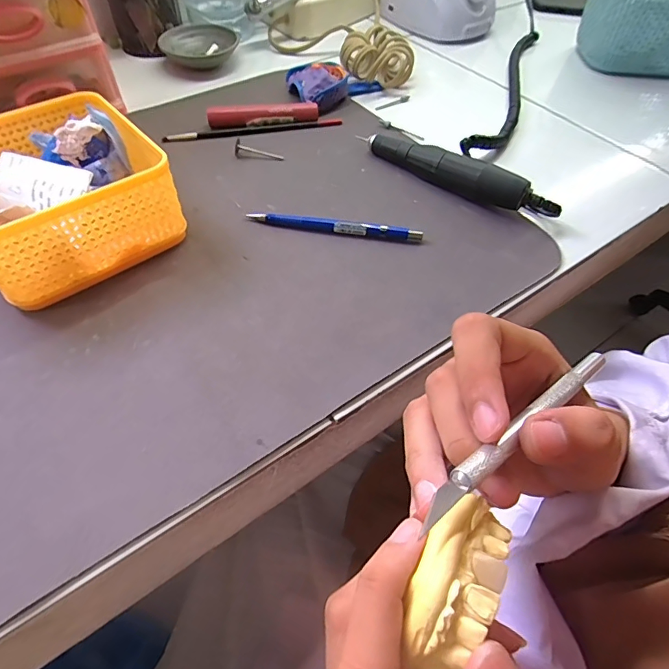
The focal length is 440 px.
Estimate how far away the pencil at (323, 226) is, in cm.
34.2
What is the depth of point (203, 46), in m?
0.501
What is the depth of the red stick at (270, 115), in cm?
42.9
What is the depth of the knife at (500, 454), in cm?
16.0
